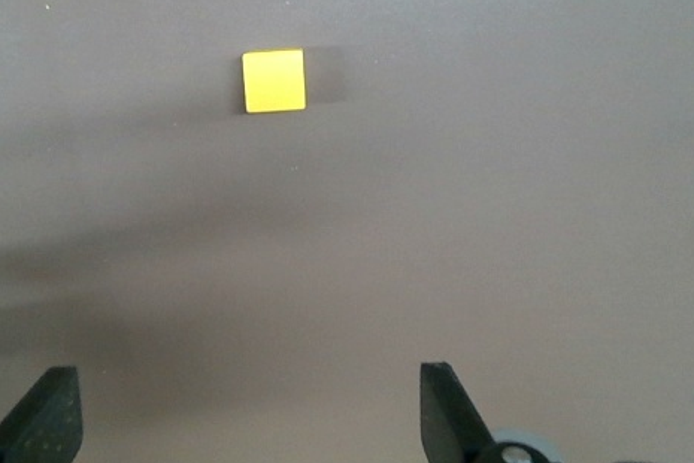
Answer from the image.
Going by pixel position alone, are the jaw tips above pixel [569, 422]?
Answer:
yes
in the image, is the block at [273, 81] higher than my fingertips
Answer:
yes
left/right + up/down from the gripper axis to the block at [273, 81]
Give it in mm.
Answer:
1 mm to the right, then 91 mm up
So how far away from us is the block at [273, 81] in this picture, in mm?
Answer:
502 mm
